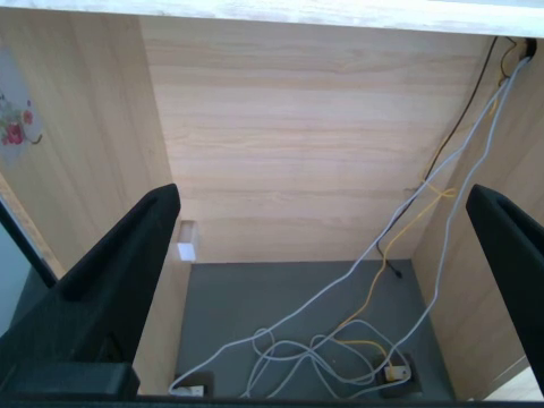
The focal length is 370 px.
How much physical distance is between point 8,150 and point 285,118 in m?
0.572

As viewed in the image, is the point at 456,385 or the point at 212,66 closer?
the point at 212,66

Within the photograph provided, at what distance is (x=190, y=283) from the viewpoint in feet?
3.685

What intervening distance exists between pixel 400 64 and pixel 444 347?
0.747m

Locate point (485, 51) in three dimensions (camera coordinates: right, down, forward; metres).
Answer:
(0.426, -0.303, 0.738)

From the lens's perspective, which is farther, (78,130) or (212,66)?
(212,66)

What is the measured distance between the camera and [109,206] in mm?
529

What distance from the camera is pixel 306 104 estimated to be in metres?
0.806

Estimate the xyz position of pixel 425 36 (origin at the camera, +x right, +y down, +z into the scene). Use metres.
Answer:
(0.297, -0.322, 0.724)

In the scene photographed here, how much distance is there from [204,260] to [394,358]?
1.982ft

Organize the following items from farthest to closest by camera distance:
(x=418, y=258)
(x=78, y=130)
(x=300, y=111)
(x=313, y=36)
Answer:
1. (x=418, y=258)
2. (x=300, y=111)
3. (x=313, y=36)
4. (x=78, y=130)

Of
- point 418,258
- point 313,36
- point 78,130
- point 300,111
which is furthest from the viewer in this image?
point 418,258

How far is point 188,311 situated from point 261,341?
8.61 inches

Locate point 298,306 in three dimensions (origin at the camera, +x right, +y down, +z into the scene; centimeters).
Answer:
(7.8, 29.6, 108.4)

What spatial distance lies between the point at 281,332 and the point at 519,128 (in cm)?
75.0

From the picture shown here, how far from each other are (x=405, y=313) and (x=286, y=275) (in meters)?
0.363

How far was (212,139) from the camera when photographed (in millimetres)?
855

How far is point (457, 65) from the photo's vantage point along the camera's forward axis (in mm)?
756

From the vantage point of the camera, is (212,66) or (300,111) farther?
(300,111)

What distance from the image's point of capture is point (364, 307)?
3.556 ft

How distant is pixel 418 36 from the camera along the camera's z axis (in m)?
0.727

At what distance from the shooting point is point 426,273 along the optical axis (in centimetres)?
109.1

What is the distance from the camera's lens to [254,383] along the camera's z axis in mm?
960
